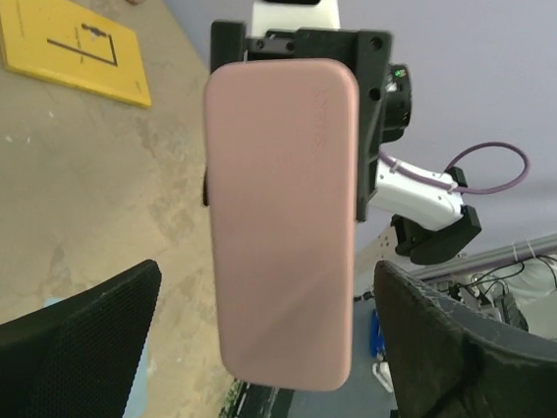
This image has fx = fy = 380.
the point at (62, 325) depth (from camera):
0.084 metres
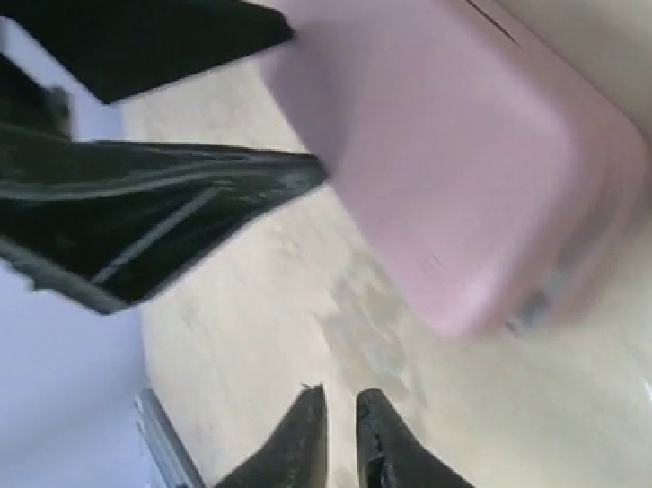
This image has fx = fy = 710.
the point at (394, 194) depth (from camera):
0.210 metres
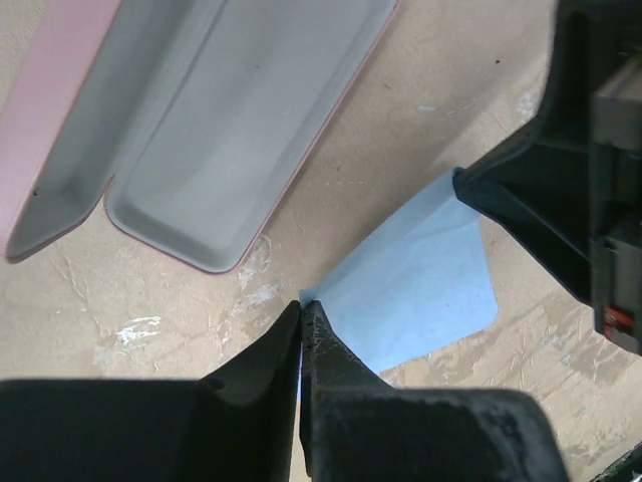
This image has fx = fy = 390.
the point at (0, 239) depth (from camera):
0.107 metres
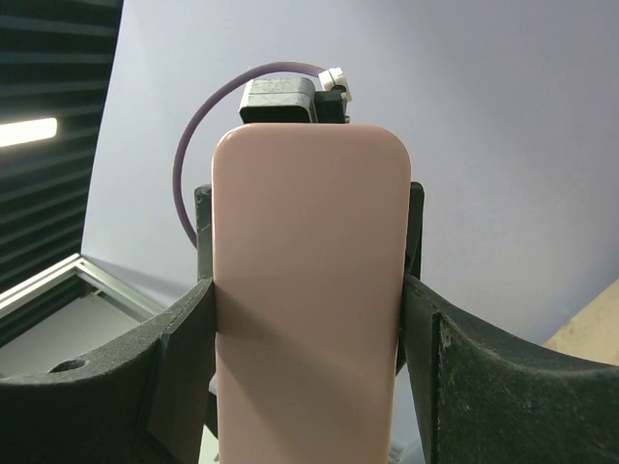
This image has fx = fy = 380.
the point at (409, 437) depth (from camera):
0.871 metres
